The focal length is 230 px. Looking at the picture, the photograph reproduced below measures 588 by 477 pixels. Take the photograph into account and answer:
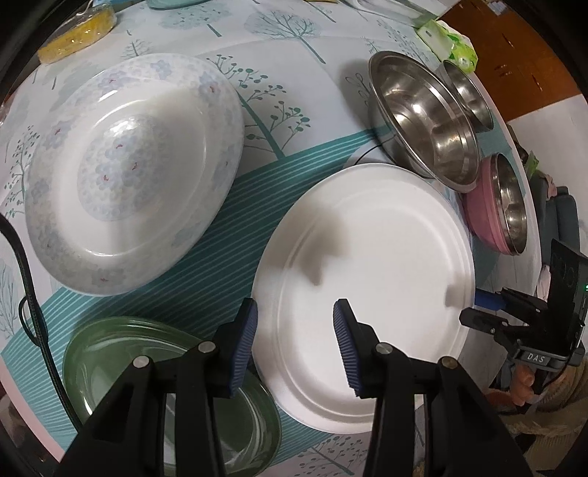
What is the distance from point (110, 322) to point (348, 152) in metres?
0.188

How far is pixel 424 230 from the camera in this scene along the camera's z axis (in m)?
0.157

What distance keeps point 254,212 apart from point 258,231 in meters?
0.011

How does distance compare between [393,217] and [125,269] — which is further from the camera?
[393,217]

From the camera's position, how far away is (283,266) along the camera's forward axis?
120mm

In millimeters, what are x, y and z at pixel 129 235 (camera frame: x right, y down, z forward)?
(-93, -8, 105)

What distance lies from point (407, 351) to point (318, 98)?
20.6 cm

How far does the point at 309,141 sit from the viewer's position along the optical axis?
0.136m

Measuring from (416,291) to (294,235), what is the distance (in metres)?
0.106

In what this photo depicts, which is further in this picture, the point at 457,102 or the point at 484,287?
the point at 484,287

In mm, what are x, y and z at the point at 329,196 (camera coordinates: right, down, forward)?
(22, -31, 131)

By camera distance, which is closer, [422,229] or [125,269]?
[125,269]

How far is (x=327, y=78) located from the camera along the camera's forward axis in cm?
14.3

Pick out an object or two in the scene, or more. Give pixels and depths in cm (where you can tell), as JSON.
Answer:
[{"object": "black cable", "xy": [30, 294]}, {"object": "green tissue pack", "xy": [447, 44]}, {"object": "plain white plate", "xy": [368, 248], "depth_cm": 14.2}, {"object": "yellow sponge", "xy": [77, 33]}, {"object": "smaller steel bowl", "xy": [468, 96]}, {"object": "green glass plate", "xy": [110, 359]}]

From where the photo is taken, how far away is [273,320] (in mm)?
116

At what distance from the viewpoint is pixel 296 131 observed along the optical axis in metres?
0.134

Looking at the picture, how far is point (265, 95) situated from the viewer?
12.9 cm

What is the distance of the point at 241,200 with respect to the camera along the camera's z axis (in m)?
0.124
